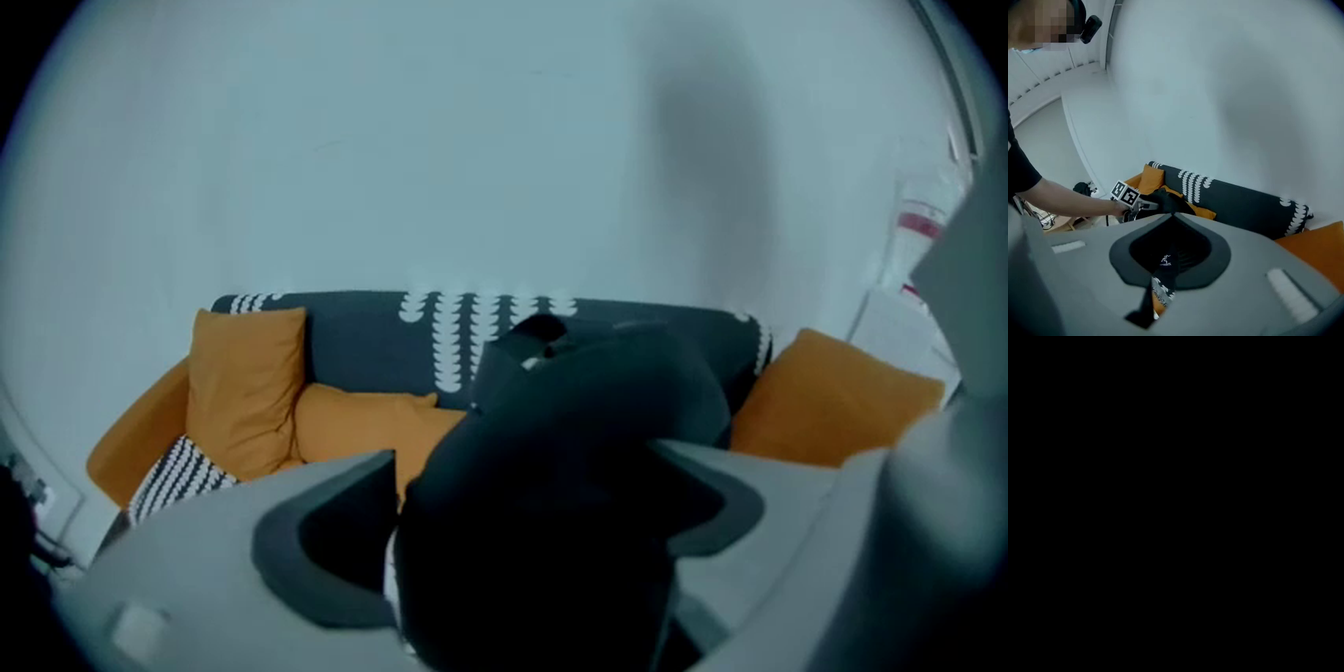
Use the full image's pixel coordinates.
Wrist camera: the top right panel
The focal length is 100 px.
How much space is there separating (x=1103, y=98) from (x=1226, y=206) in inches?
89.12

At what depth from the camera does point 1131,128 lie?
139.2 centimetres

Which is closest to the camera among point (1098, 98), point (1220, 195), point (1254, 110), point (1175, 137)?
point (1254, 110)

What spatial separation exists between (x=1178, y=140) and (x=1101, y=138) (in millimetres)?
1565

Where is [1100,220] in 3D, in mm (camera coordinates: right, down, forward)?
(-1324, 934, 1391)

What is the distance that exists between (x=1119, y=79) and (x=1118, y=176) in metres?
1.618

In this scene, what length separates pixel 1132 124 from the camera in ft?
4.134

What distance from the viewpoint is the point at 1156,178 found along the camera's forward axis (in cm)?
96.7

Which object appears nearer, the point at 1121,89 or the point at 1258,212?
the point at 1258,212

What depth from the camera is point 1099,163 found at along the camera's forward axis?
1493 mm

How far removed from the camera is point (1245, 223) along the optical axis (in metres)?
0.380

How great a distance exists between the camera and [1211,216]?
506mm

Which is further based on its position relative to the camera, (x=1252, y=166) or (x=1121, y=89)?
(x=1121, y=89)

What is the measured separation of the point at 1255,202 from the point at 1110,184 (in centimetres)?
205.0

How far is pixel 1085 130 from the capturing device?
126.8 cm

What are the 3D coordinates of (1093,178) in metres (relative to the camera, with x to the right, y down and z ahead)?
(-1.486, 0.191, 1.483)

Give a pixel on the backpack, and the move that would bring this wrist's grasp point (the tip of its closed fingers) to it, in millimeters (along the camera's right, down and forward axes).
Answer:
(1166, 200), offset (-29, 81, 276)

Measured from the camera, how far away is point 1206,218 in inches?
20.11
